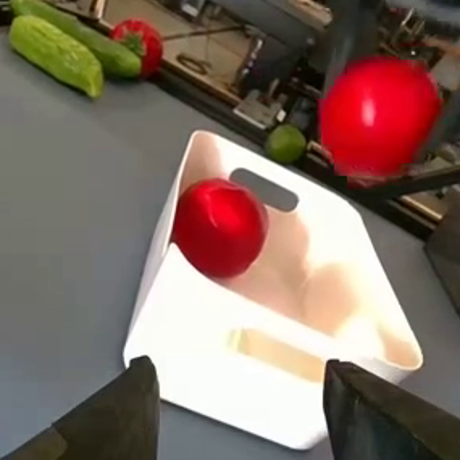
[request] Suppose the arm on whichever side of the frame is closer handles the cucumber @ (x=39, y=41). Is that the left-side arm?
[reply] Yes
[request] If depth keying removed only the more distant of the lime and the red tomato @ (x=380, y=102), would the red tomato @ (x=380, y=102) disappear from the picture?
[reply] No
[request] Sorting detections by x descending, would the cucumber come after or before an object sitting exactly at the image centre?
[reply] After
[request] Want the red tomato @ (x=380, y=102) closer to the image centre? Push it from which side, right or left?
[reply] Right
